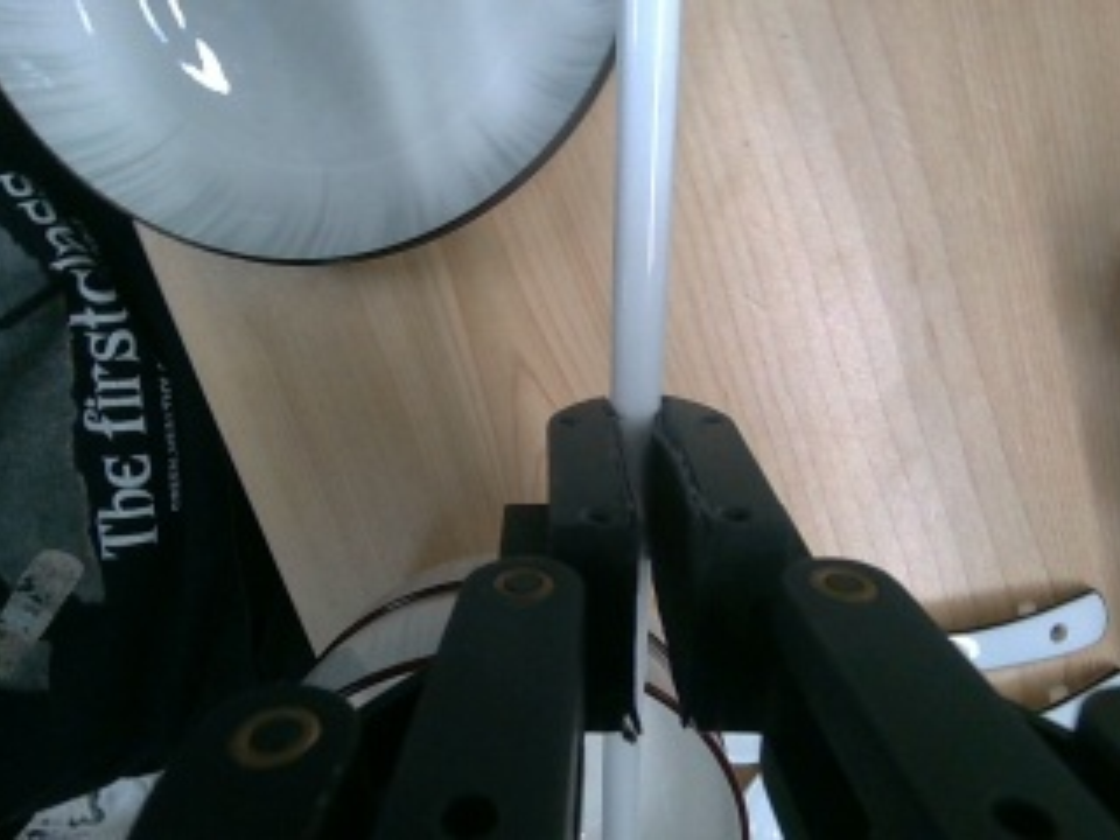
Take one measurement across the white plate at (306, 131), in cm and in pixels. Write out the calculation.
Physical size ≈ 14.1 cm
Edge pixels: (36, 131), (568, 131)
Size in pixels = 568 - 36 = 532 px
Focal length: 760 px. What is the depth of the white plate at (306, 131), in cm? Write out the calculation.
Distance from the camera = focal length · physical size / size in pixels = 760 · 14.1 / 532 = 20.1 cm
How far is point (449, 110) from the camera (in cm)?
21.0
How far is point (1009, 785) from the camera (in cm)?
4.8
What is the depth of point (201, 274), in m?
0.237
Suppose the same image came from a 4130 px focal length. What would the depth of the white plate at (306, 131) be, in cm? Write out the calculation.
Distance from the camera = focal length · physical size / size in pixels = 4130 · 14.1 / 532 = 109.5 cm
